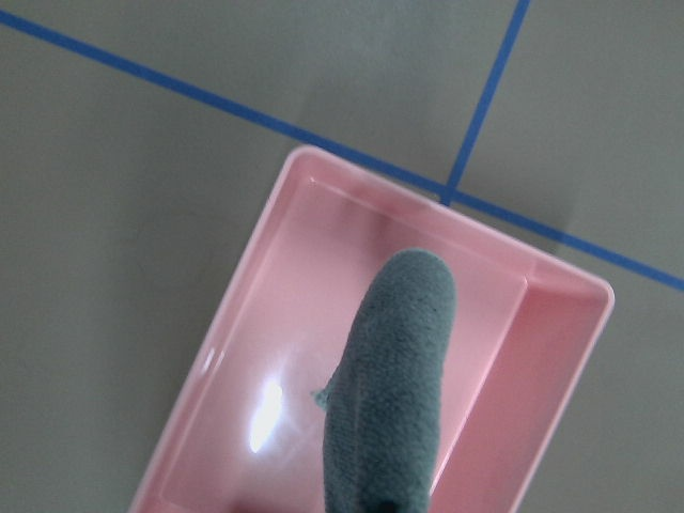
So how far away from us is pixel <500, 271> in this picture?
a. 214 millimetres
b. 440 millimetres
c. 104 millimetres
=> b.
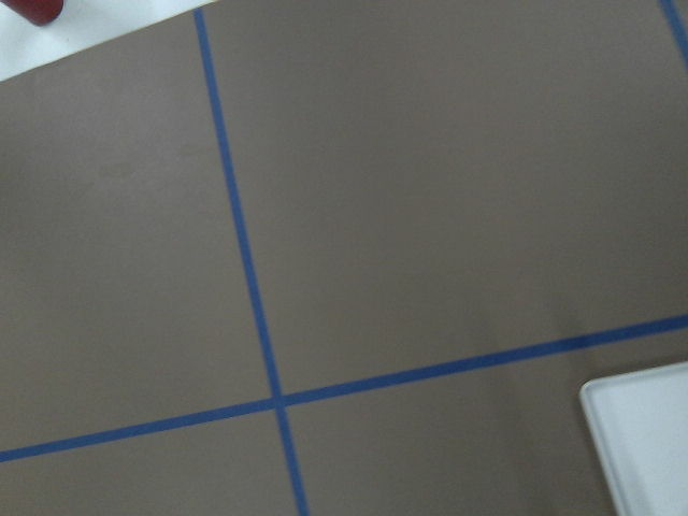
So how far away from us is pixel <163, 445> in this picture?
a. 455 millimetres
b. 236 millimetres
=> a.
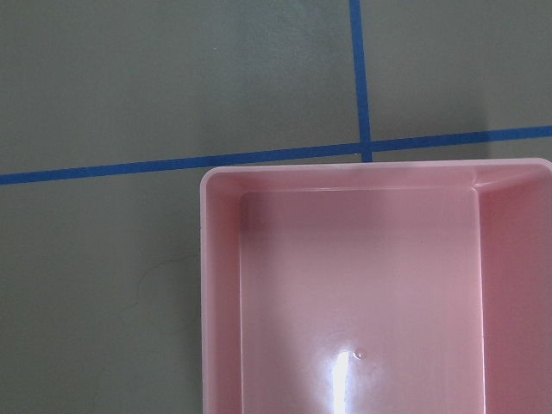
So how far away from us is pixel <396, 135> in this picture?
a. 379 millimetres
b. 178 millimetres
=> a.
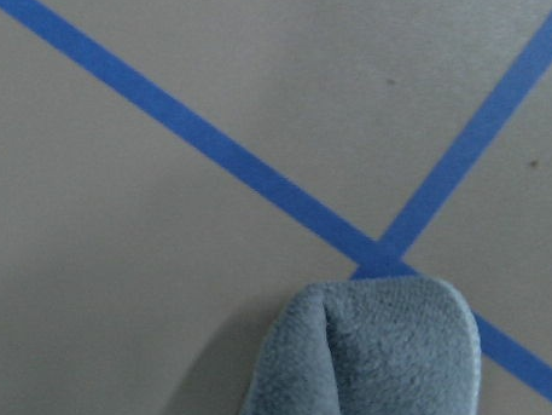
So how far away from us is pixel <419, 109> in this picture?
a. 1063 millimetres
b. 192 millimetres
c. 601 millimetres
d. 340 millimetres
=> b.
